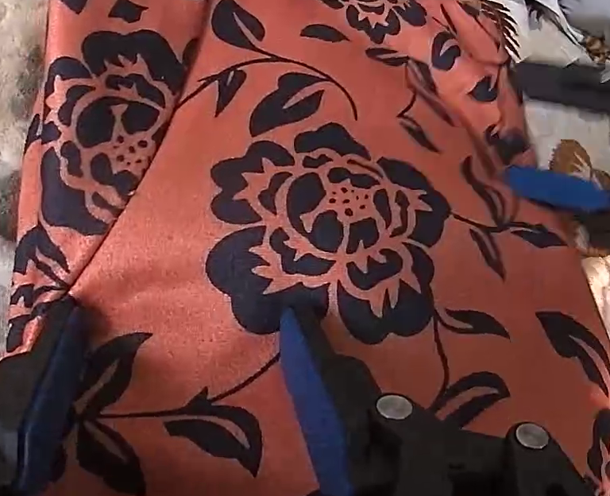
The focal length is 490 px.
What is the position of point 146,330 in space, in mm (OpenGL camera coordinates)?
(-37, -20, -112)

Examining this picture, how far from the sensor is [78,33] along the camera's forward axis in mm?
124

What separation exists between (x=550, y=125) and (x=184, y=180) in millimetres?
364

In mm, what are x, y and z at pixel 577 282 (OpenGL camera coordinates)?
(118, -18, -186)

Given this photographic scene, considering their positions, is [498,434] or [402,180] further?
[402,180]

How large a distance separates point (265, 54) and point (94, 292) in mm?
98

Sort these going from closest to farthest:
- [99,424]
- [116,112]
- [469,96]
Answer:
[99,424] < [116,112] < [469,96]

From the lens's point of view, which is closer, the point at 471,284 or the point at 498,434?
the point at 498,434

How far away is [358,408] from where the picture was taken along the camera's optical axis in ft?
0.284

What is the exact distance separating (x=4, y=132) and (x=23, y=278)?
78 mm

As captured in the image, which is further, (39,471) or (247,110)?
(247,110)

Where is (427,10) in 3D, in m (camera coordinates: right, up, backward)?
(0.069, 0.116, -0.224)

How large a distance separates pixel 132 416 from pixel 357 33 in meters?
0.165

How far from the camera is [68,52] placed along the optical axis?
0.398 feet

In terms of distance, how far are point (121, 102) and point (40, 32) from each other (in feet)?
0.311

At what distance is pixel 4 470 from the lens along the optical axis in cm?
6.0

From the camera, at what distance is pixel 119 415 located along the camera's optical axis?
10.2 centimetres

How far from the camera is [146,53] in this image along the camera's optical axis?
135mm

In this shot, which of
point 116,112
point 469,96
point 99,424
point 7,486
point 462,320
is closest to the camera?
point 7,486

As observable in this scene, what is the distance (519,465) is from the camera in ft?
0.237

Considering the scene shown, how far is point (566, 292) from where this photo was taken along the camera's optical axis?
0.179 metres

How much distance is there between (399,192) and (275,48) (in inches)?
2.55

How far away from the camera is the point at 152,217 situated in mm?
121
